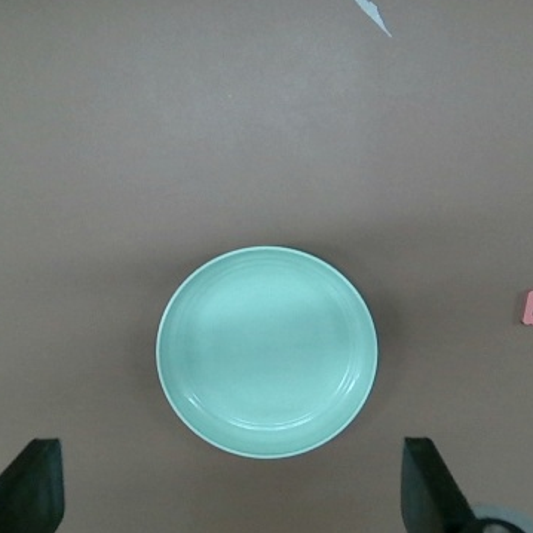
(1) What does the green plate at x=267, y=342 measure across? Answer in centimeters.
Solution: 19.6 centimeters.
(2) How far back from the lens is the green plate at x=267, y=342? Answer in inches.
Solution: 21.0 inches.
